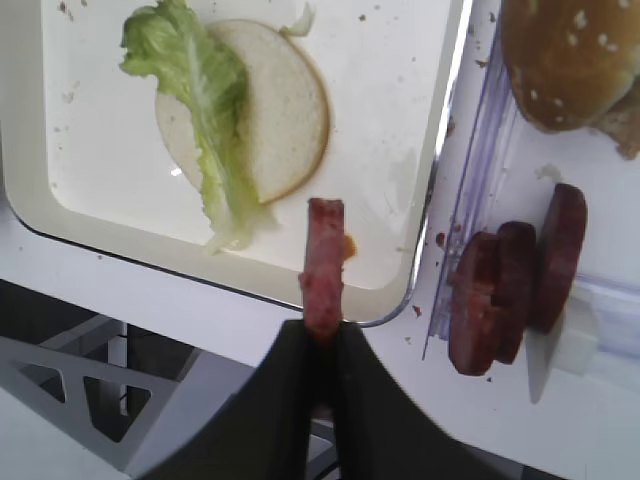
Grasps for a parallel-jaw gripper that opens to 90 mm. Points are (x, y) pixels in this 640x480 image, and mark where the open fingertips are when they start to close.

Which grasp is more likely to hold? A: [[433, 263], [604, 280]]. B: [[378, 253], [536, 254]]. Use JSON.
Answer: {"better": "A", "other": "finger_hits_object"}

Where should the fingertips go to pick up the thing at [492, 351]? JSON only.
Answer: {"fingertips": [[440, 263], [637, 303]]}

